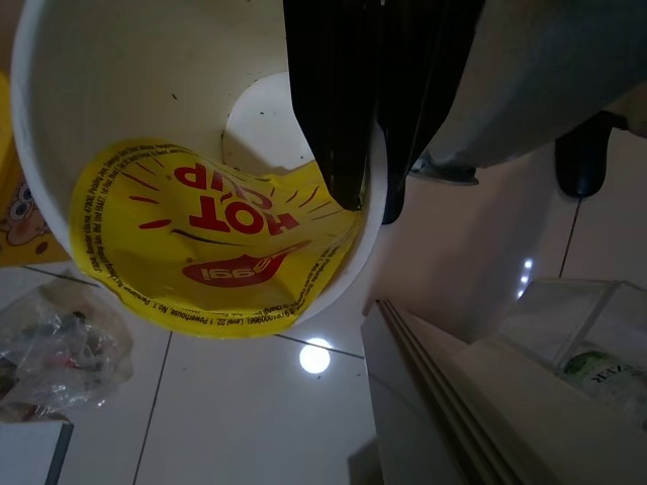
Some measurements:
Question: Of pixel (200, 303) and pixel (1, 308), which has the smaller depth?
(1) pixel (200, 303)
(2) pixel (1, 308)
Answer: 1

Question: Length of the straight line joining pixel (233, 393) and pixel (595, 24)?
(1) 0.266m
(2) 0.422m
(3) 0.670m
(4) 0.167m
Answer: 3

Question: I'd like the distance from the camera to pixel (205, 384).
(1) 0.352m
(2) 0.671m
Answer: 2

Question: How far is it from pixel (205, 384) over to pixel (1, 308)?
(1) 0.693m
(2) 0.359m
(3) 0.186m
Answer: 2

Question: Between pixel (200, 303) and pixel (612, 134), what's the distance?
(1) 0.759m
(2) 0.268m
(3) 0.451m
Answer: 1

